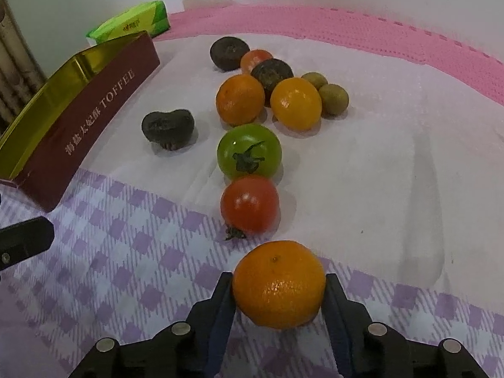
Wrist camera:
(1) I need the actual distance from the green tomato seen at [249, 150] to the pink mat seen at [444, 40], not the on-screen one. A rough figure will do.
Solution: 37 centimeters.
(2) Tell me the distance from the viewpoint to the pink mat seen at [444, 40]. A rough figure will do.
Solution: 27 centimeters.
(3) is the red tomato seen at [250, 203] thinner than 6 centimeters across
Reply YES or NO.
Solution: YES.
